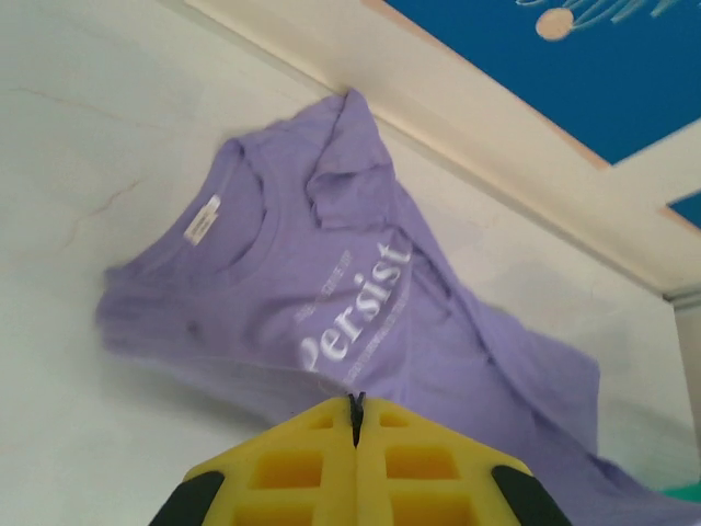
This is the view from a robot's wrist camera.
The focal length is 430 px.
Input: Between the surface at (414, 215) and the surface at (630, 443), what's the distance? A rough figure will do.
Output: 454 mm.
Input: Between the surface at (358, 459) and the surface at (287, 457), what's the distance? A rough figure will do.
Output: 13 mm.
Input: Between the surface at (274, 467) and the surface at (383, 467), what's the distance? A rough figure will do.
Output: 19 mm.
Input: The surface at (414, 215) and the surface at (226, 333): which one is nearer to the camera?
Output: The surface at (226, 333).
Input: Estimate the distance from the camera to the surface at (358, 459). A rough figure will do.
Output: 66 mm.
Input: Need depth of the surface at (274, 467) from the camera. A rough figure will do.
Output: 71 mm.
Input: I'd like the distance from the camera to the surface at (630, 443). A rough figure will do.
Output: 610 mm.
